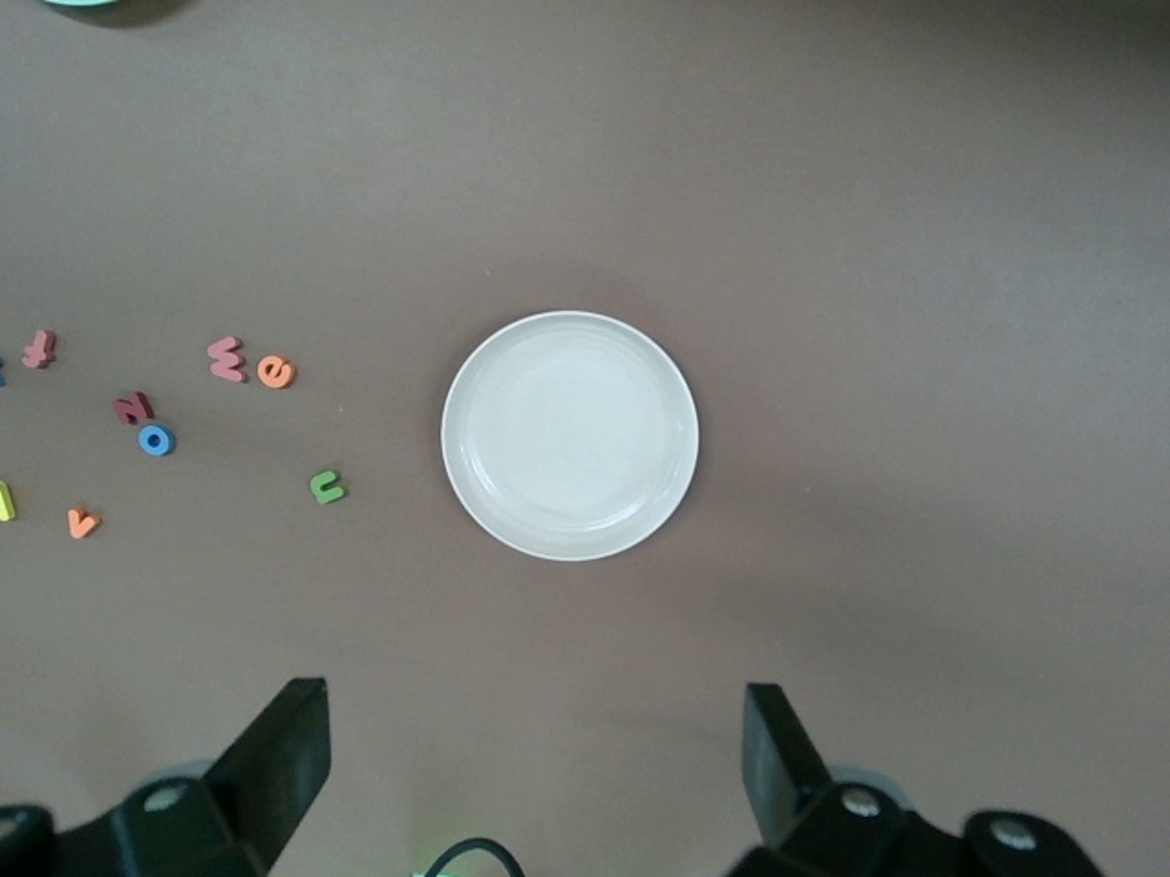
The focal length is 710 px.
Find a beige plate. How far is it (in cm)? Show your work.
Position in the image: (567, 435)
Edge pixels: (441, 436), (699, 436)
Span in pixels = 699 − 441 = 258 px
True span ≈ 19.9 cm
Distance = focal length × true span / span in pixels = 710 × 19.9 / 258 = 54.8 cm
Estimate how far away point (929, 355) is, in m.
0.55
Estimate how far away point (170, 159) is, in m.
0.53
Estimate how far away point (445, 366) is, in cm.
56.3
